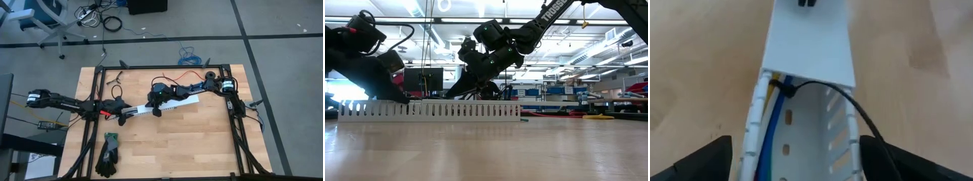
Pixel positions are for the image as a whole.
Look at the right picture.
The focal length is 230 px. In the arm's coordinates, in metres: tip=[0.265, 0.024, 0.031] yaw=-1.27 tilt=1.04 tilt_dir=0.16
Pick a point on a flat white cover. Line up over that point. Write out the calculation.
Flat white cover: pixel (810, 44)
Spot straight below the gripper: (780, 177)
Error right in the image ≈ 0.004 m
Error up in the image ≈ 0.057 m
Image right, in the arm's axes = (cos(yaw), sin(yaw)) = (cos(-1.27), sin(-1.27)) = (0.296, -0.955)
Image up, in the arm's axes = (-sin(yaw), cos(yaw)) = (0.955, 0.296)
Move = error right × image right + error up × image up = 0.004 × (0.296, -0.955) + 0.057 × (0.955, 0.296) = (0.056, 0.013) m
New position = tip + move = (0.265, 0.024) + (0.056, 0.013) = (0.321, 0.037) m
Distance to move = √(0.056² + 0.013²) = 0.057 m
Already lined up (within 0.02 m)? 0.057 ≥ 0.02, so no
